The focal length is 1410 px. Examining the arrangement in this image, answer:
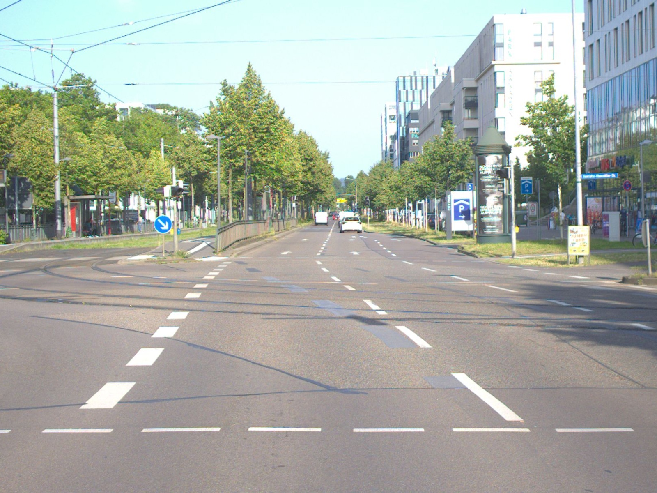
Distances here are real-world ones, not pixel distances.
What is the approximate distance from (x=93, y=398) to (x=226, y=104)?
5591cm

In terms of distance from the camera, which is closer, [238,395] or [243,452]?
[243,452]

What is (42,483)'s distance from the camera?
26.0 ft

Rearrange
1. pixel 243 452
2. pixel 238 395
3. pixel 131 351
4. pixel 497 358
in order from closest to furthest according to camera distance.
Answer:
pixel 243 452 < pixel 238 395 < pixel 497 358 < pixel 131 351

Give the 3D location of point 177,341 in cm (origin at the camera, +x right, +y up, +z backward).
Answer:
(-173, -108, -1613)

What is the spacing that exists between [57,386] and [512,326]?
7409mm

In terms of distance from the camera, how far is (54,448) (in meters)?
9.05

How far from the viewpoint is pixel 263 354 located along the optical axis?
14.7 metres

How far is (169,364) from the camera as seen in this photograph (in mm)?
13814

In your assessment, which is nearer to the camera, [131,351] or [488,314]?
[131,351]

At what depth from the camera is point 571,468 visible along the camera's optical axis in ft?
27.2

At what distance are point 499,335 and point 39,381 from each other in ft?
20.2

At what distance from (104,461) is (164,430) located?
1.15 m

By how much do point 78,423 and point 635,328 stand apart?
927cm

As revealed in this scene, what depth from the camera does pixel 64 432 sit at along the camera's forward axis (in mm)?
9669

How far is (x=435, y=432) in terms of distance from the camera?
9.66 m

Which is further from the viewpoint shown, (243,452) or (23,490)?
(243,452)

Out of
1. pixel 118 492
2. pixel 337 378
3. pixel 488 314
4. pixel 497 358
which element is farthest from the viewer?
pixel 488 314

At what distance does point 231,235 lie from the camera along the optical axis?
5382cm

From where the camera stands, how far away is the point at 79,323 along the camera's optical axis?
18827 millimetres

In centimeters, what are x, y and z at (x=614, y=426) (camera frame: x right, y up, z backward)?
(200, -125, -982)

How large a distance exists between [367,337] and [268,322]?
2851 mm

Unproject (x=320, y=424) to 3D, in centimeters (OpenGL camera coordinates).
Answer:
(-6, -125, -992)
